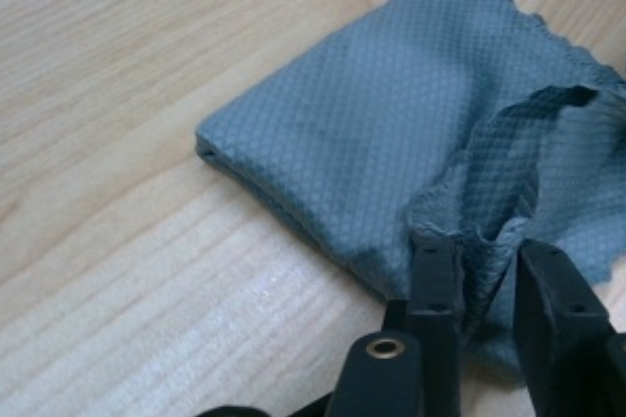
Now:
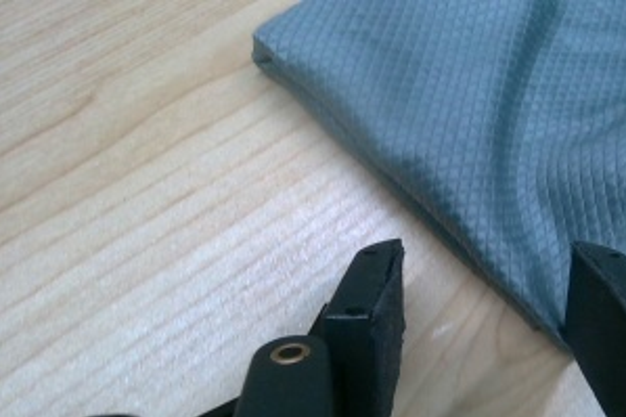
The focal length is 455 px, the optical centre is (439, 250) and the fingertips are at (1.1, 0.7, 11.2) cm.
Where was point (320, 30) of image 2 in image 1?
[266, 124]
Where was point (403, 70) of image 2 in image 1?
[352, 160]
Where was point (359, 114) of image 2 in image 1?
[312, 209]
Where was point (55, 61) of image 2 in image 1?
out of view
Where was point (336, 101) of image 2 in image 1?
[287, 197]
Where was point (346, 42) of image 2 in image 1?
[294, 136]
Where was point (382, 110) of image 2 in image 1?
[335, 204]
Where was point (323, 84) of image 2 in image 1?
[273, 181]
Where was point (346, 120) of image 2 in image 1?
[299, 215]
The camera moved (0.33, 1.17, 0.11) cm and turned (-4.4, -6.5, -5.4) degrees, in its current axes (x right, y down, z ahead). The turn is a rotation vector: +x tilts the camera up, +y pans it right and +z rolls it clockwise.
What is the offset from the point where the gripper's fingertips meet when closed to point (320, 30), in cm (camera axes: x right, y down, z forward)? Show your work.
Same point in image 1: (266, 124)
Lens distortion: small
Corrected for the turn = (266, 124) rotated by (4.4, 6.5, 5.4) degrees = (333, 77)
Shift in y = 77 - 30 = 47 px
Pixels from centre = 77 - 250 = -173 px
Depth = (focal length × move down - pixels from centre × move ahead) / shift = (455 × 1.17 - (-173) × 0.11) / 47 = (532.35 - (-19.03)) / 47 = 551.38 / 47 = 11.7 cm
Right of the camera = (x - centre x) × depth / focal length = (320 - 439) × 11.7 / 455 = -3.1 cm
Down from the camera = (y - centre y) × depth / focal length = (30 - 250) × 11.7 / 455 = -5.7 cm
Offset = (right, down, depth) - fingertips = (-3.1, -5.7, 11.7) - (1.1, 0.7, 11.2) = (-4.2, -6.4, 0.5) cm
Is that point where the fingertips would close? no
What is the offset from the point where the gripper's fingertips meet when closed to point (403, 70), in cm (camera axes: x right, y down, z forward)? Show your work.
Same point in image 1: (352, 160)
Lens distortion: small
Corrected for the turn = (352, 160) rotated by (4.4, 6.5, 5.4) degrees = (414, 119)
Shift in y = 119 - 70 = 49 px
Pixels from centre = 119 - 250 = -131 px
Depth = (focal length × move down - pixels from centre × move ahead) / shift = (455 × 1.17 - (-131) × 0.11) / 49 = (532.35 - (-14.41)) / 49 = 546.76 / 49 = 11.2 cm
Right of the camera = (x - centre x) × depth / focal length = (403 - 439) × 11.2 / 455 = -0.9 cm
Down from the camera = (y - centre y) × depth / focal length = (70 - 250) × 11.2 / 455 = -4.4 cm
Offset = (right, down, depth) - fingertips = (-0.9, -4.4, 11.2) - (1.1, 0.7, 11.2) = (-2.0, -5.1, 0.0) cm
Is that point where the fingertips would close? no
